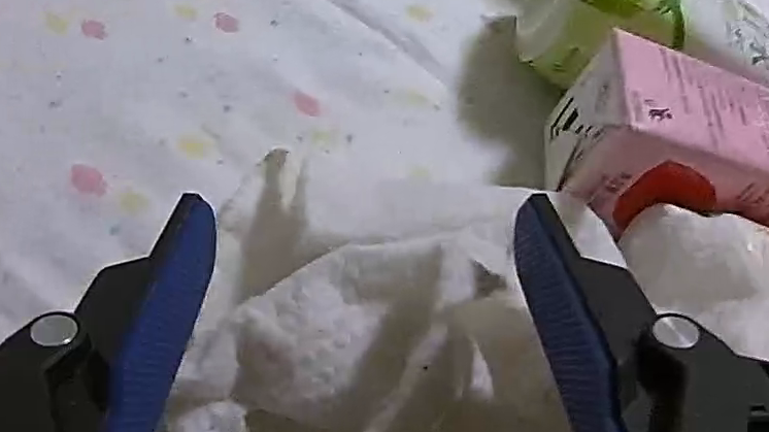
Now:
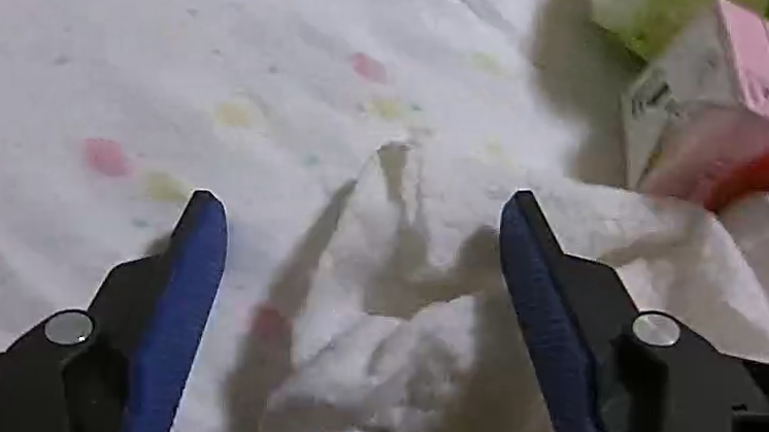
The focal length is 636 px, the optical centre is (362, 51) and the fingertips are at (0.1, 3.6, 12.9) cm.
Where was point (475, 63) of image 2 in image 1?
[406, 99]
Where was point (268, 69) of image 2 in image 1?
[223, 108]
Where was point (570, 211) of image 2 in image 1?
[479, 222]
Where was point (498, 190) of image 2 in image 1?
[418, 207]
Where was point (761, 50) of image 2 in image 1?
[655, 74]
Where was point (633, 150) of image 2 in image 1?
[550, 169]
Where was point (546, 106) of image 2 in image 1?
[471, 134]
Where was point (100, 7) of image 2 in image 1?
[85, 57]
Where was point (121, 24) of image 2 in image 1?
[102, 71]
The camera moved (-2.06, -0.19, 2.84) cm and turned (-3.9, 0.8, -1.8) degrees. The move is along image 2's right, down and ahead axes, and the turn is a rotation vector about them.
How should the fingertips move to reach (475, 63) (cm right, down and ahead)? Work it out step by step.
In image 1: (406, 99)
Lens distortion: small
Without the rotation = (406, 99) rotated by (3.9, -0.8, 1.8) degrees = (396, 57)
Parallax in x = 396 - 475 = -79 px
Pixels from centre = 396 - 362 = 34 px
Depth = (focal length × move right - pixels from centre × move ahead) / parallax = (636 × (-2.06) - 34 × 2.84) / (-79) = (-1310.16 - 96.56) / (-79) = -1406.72 / (-79) = 17.8 cm
Right of the camera = (x - centre x) × depth / focal length = (475 - 362) × 17.8 / 636 = 3.2 cm
Down from the camera = (y - centre y) × depth / focal length = (63 - 51) × 17.8 / 636 = 0.3 cm
From the fingertips = (right, down, depth) - fingertips = (3.2, 0.3, 17.8) - (0.1, 3.6, 12.9) = (3.1, -3.3, 4.9) cm
Would the fingertips close on that exact spot? no
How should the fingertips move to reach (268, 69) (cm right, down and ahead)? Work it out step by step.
In image 1: (223, 108)
Lens distortion: small
Without the rotation = (223, 108) rotated by (3.9, -0.8, 1.8) degrees = (213, 60)
Parallax in x = 213 - 268 = -55 px
Pixels from centre = 213 - 362 = -149 px
Depth = (focal length × move right - pixels from centre × move ahead) / parallax = (636 × (-2.06) - (-149) × 2.84) / (-55) = (-1310.16 - (-423.16)) / (-55) = -887 / (-55) = 16.1 cm
Right of the camera = (x - centre x) × depth / focal length = (268 - 362) × 16.1 / 636 = -2.4 cm
Down from the camera = (y - centre y) × depth / focal length = (69 - 51) × 16.1 / 636 = 0.5 cm
From the fingertips = (right, down, depth) - fingertips = (-2.4, 0.5, 16.1) - (0.1, 3.6, 12.9) = (-2.5, -3.1, 3.2) cm
Would the fingertips close on that exact spot? no
